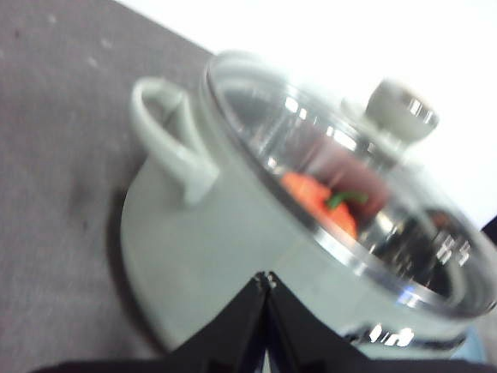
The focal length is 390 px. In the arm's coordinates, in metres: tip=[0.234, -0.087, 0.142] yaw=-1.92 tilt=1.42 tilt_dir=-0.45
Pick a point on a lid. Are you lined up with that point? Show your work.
Lid: at (400, 110)
Where the gripper would land, going straight down: below the picture
Error right in the picture: about 0.058 m
Error up in the picture: about 0.131 m
Picture right, in the arm's axes = (cos(yaw), sin(yaw)) = (cos(-1.92), sin(-1.92)) = (-0.342, -0.940)
Picture up, in the arm's axes = (-sin(yaw), cos(yaw)) = (0.940, -0.342)
Move = error right * picture right + error up * picture up = 0.058 * (-0.342, -0.940) + 0.131 * (0.940, -0.342) = (0.103, -0.099) m
New position = tip + move = (0.234, -0.087) + (0.103, -0.099) = (0.337, -0.186) m
Distance to move = sqrt(0.103^2 + (-0.099)^2) = 0.143 m
Lined up (within 0.02 m)? 0.143 >= 0.02, so no
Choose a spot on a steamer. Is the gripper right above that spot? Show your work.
Steamer: at (198, 248)
Where the gripper would land, going straight down: below the picture
Error right in the picture: about -0.011 m
Error up in the picture: about 0.067 m
Picture right, in the arm's axes = (cos(yaw), sin(yaw)) = (cos(-1.92), sin(-1.92)) = (-0.342, -0.940)
Picture up, in the arm's axes = (-sin(yaw), cos(yaw)) = (0.940, -0.342)
Move = error right * picture right + error up * picture up = -0.011 * (-0.342, -0.940) + 0.067 * (0.940, -0.342) = (0.067, -0.013) m
New position = tip + move = (0.234, -0.087) + (0.067, -0.013) = (0.301, -0.100) m
Distance to move = sqrt(0.067^2 + (-0.013)^2) = 0.068 m
Lined up (within 0.02 m)? 0.068 >= 0.02, so no
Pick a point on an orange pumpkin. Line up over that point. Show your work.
Orange pumpkin: at (313, 194)
Where the gripper would land, going straight down: below the picture
Error right in the picture: about 0.072 m
Error up in the picture: about 0.184 m
Picture right, in the arm's axes = (cos(yaw), sin(yaw)) = (cos(-1.92), sin(-1.92)) = (-0.342, -0.940)
Picture up, in the arm's axes = (-sin(yaw), cos(yaw)) = (0.940, -0.342)
Move = error right * picture right + error up * picture up = 0.072 * (-0.342, -0.940) + 0.184 * (0.940, -0.342) = (0.148, -0.131) m
New position = tip + move = (0.234, -0.087) + (0.148, -0.131) = (0.382, -0.218) m
Distance to move = sqrt(0.148^2 + (-0.131)^2) = 0.198 m
Lined up to begin with (within 0.02 m)? 0.198 >= 0.02, so no
